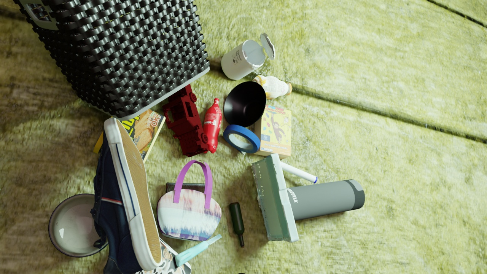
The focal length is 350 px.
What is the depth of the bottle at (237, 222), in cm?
82.1
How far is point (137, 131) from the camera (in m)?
0.715
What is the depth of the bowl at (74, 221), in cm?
67.2
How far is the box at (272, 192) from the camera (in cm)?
81.6
